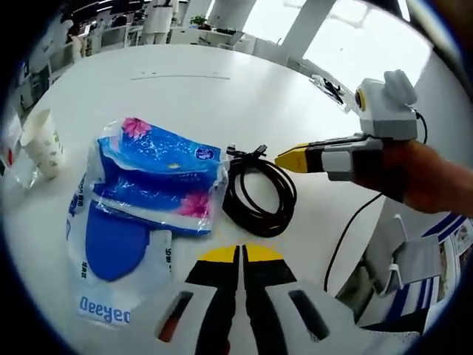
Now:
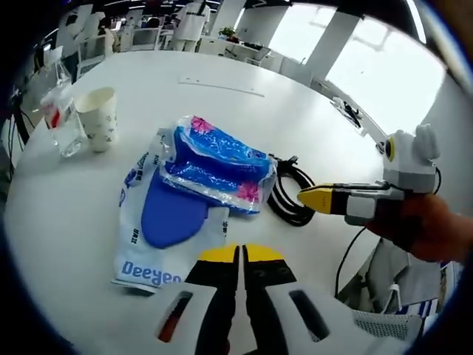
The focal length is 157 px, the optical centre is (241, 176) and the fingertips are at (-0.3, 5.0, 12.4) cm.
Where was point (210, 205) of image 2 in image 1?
[150, 228]
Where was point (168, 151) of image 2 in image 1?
[96, 170]
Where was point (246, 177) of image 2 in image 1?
[191, 187]
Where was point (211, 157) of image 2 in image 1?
[139, 170]
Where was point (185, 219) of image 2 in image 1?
[127, 247]
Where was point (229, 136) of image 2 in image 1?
[172, 134]
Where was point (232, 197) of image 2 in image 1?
[174, 216]
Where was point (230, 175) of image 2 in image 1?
[171, 187]
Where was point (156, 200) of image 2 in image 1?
[96, 228]
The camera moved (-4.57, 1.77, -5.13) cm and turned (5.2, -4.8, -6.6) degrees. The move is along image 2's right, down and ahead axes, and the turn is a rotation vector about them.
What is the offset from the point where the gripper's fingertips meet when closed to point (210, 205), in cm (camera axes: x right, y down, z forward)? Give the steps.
Same point in image 1: (150, 228)
Lens distortion: too large to triangulate
Estimated depth ≈ 17.9 cm
Right of the camera ≈ -3.7 cm
Down from the camera ≈ 3.4 cm
From the fingertips = (right, down, depth) - fingertips = (-3.7, 3.4, 17.9) - (-0.3, 5.0, 12.4) = (-3.4, -1.6, 5.5) cm
Is that point where the fingertips would close? no
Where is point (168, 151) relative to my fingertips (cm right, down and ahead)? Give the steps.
Same point in image 1: (96, 170)
Lens distortion: too large to triangulate
Estimated depth ≈ 16.1 cm
Right of the camera ≈ -8.3 cm
Down from the camera ≈ -2.9 cm
From the fingertips = (right, down, depth) - fingertips = (-8.3, -2.9, 16.1) - (-0.3, 5.0, 12.4) = (-8.0, -7.9, 3.7) cm
Is that point where the fingertips would close? no
